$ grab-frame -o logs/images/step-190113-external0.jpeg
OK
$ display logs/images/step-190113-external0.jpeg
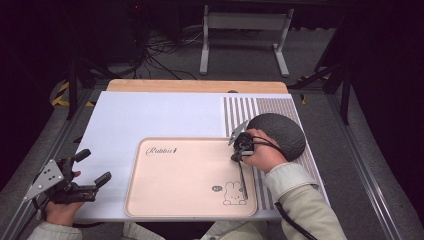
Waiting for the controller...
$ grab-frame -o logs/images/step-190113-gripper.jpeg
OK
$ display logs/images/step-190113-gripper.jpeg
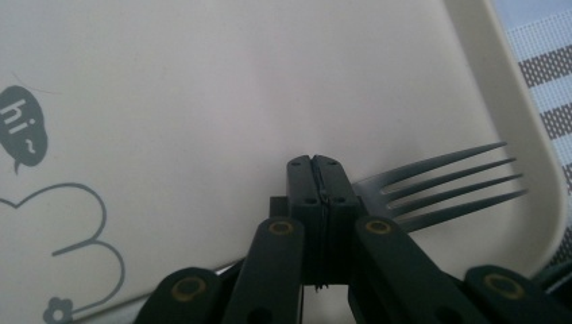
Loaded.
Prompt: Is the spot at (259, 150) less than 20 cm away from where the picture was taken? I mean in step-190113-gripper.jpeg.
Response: Yes

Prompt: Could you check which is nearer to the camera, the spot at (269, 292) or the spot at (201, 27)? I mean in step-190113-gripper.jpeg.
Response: The spot at (269, 292)

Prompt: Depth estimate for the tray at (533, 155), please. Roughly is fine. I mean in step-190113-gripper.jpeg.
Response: 11 cm

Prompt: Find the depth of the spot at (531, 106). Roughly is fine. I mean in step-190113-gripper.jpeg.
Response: 11 cm

